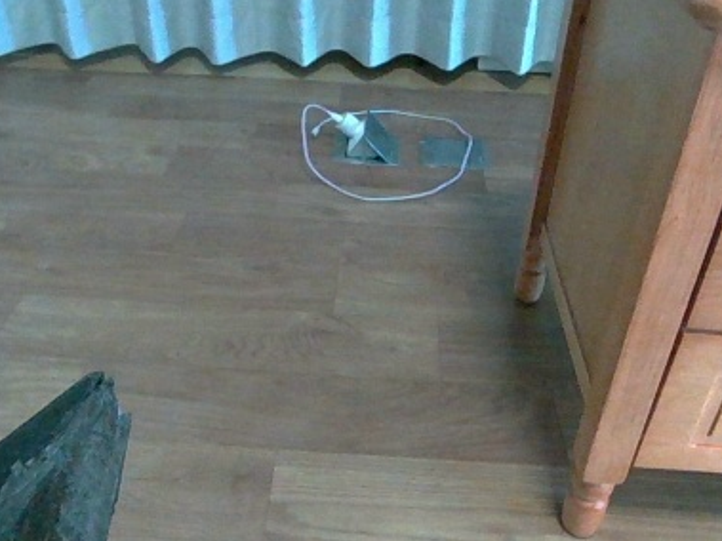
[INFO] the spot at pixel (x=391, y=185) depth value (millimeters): 1267
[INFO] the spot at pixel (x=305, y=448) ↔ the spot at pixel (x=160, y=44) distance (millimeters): 1114
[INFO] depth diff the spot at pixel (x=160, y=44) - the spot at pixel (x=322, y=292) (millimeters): 588
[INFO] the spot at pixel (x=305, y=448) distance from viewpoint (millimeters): 798
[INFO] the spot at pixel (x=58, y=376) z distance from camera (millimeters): 870
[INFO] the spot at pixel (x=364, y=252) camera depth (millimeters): 1101
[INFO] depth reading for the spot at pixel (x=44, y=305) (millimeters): 974
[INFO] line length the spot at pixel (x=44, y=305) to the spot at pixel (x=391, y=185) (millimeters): 575
